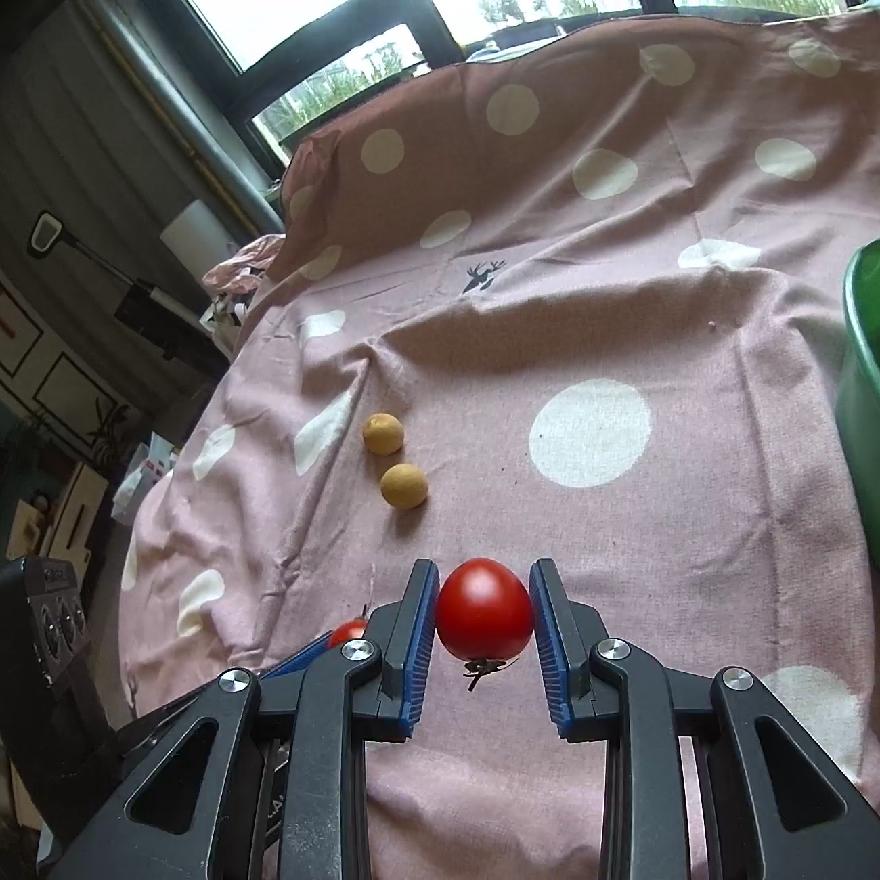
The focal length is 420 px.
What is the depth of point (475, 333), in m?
0.27
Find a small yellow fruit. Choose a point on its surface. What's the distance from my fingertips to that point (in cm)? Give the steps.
Where the fingertips would meet: at (489, 579), depth ≈ 12.9 cm
Small yellow fruit: at (403, 484), depth ≈ 22.4 cm
Ahead = object depth − fingertip depth = 22.4 − 12.9 = 9.5 cm
Right of the fingertips ≈ -4.6 cm
Down from the fingertips ≈ -2.6 cm
Distance = √(ahead² + right² + down²) = √(9.5² + (-4.6)² + (-2.6)²) = 10.9 cm
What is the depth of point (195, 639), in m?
0.24
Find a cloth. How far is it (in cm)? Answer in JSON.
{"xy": [575, 258], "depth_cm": 28.4}
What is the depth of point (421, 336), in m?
0.28
